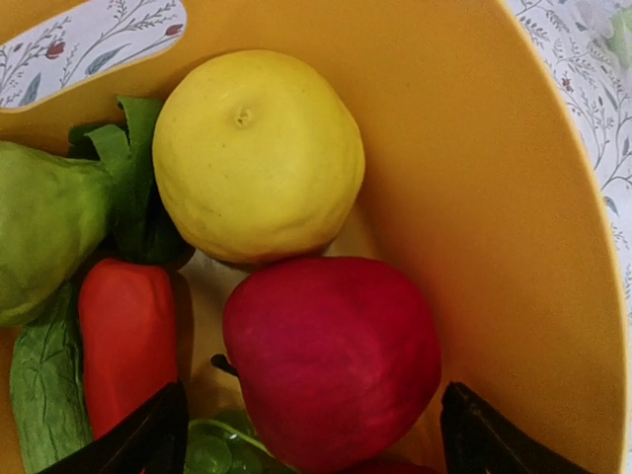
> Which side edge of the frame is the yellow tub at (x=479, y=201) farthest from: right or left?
left
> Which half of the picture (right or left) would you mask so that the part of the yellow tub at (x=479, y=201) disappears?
right
